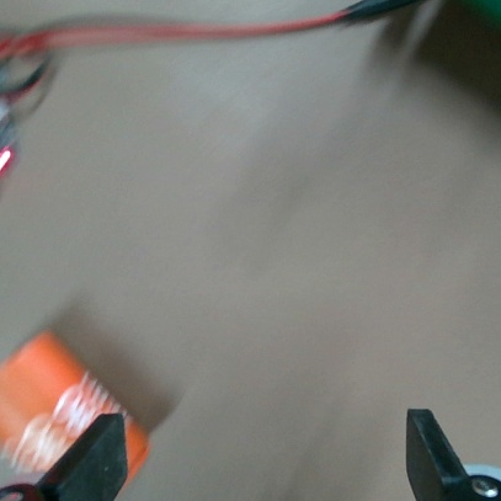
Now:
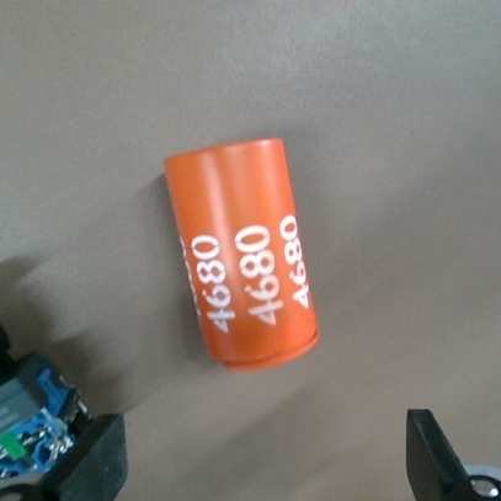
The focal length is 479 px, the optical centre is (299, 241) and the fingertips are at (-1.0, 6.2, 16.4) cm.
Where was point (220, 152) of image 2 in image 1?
out of view
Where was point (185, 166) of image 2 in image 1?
out of view
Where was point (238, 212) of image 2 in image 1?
[27, 408]
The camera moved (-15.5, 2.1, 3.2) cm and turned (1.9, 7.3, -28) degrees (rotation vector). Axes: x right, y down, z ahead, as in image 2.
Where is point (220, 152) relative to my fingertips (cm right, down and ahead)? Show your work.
Same point in image 1: out of view, so can't triangulate
Depth by eye ≈ 16.4 cm
Right of the camera = (x − centre x) × depth / focal length = (220 − 299) × 16.4 / 479 = -2.7 cm
Down from the camera = (y − centre y) × depth / focal length = (152 − 241) × 16.4 / 479 = -3.0 cm
Offset = (right, down, depth) − fingertips = (-2.7, -3.0, 16.4) − (-1.0, 6.2, 16.4) = (-1.7, -9.2, 0.0) cm
Would the fingertips close on that exact spot? no
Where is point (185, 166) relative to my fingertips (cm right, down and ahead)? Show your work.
Same point in image 1: out of view, so can't triangulate
Depth by eye ≈ 16.5 cm
Right of the camera = (x − centre x) × depth / focal length = (185 − 299) × 16.5 / 479 = -3.9 cm
Down from the camera = (y − centre y) × depth / focal length = (166 − 241) × 16.5 / 479 = -2.6 cm
Offset = (right, down, depth) − fingertips = (-3.9, -2.6, 16.5) − (-1.0, 6.2, 16.4) = (-2.9, -8.8, 0.1) cm
Would the fingertips close on that exact spot? no
